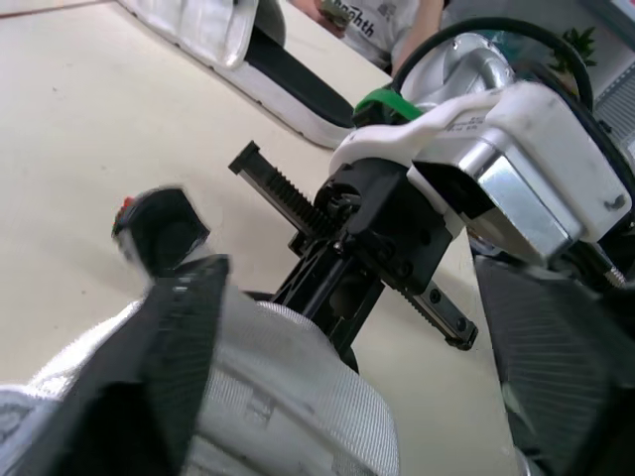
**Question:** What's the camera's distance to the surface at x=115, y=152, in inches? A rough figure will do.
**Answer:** 8 inches

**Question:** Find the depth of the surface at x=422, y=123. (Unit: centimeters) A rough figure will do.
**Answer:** 14 centimeters

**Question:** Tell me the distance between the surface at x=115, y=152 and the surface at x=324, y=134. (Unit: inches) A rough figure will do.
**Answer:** 7 inches

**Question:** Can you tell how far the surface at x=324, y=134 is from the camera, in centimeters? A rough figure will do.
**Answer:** 34 centimeters

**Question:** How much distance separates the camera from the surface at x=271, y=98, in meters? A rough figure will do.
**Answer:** 0.33 meters

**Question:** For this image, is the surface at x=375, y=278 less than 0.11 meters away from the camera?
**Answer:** no

